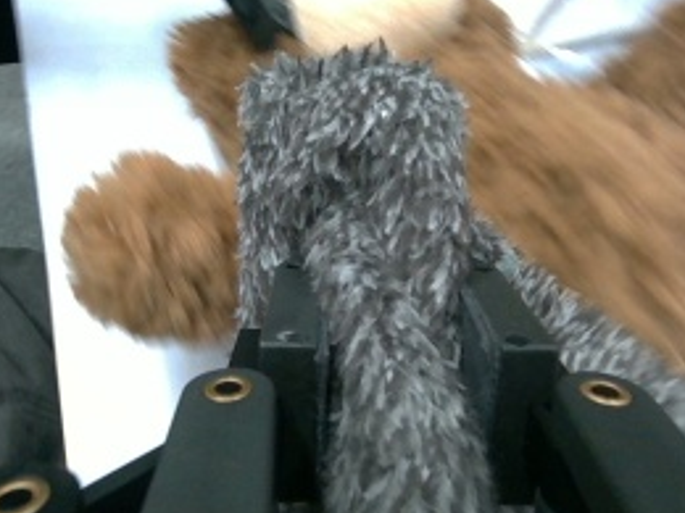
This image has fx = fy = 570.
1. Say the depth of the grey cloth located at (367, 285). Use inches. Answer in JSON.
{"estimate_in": 3.5}
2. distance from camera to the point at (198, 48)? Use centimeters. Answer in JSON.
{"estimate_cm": 22.4}
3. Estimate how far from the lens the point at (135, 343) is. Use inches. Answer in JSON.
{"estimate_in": 8.9}
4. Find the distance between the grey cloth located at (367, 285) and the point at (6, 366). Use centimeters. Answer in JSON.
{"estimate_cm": 27.9}
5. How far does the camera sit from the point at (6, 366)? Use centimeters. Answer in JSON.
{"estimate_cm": 29.4}
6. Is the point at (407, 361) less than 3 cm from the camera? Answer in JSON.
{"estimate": false}
